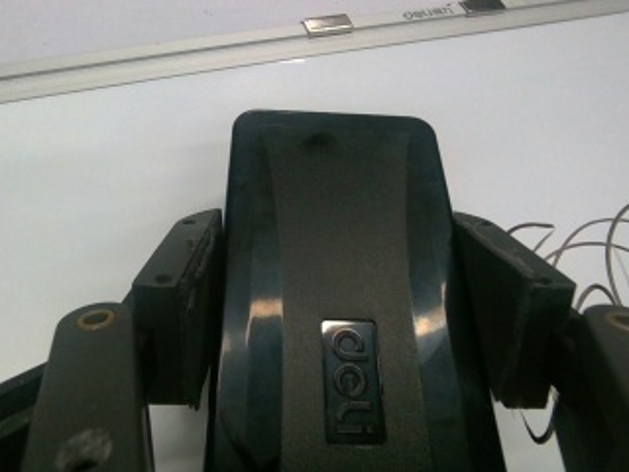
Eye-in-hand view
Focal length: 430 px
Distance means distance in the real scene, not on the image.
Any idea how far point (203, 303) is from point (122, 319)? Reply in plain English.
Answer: About 1.6 cm, straight-line.
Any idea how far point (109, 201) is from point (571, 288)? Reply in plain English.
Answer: About 11.7 cm, straight-line.
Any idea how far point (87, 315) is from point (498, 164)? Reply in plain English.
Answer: About 13.4 cm, straight-line.
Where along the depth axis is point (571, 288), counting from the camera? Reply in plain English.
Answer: Close to 7.0 cm.
